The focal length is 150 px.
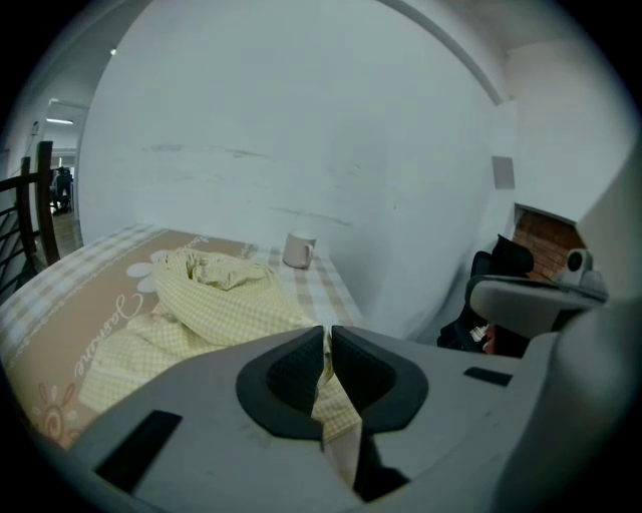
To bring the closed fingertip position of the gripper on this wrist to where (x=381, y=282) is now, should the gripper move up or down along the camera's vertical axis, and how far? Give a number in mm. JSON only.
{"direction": "down", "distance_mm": 78}

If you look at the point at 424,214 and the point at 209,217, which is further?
the point at 424,214

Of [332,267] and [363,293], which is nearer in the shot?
[332,267]

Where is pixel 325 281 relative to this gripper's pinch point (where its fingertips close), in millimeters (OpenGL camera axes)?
(-4, -18, -294)

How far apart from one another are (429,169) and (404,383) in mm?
756

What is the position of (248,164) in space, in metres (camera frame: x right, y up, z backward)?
(-0.230, 0.274, -0.393)

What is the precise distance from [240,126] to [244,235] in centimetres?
35.0

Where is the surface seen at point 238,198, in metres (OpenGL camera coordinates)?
(-0.270, 0.176, -0.425)

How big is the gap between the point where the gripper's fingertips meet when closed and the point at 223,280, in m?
0.278

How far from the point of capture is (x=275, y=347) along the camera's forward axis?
2.84 inches

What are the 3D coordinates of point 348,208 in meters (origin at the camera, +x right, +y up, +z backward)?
(0.087, 0.162, -0.518)

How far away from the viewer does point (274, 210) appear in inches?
18.36

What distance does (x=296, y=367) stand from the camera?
0.070m

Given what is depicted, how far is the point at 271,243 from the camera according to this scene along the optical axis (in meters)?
0.505

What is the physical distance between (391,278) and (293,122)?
0.743 metres

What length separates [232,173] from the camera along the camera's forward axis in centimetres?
39.1

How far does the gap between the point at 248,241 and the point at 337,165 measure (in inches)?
15.43

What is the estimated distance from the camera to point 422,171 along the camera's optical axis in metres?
0.516

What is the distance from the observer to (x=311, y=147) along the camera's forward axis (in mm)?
413

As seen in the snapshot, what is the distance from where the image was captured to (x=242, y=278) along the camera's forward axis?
0.978 feet

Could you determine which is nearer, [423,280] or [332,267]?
[332,267]

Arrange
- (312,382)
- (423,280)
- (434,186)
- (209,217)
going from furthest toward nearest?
(423,280)
(434,186)
(209,217)
(312,382)

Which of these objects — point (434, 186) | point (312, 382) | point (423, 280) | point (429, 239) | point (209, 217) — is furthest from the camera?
point (423, 280)

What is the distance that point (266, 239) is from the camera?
0.496 metres

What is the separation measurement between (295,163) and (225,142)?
0.231 meters

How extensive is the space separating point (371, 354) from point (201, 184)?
58.5 centimetres

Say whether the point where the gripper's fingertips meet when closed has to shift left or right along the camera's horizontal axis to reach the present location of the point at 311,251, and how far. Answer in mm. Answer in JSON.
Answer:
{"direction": "left", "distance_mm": 43}
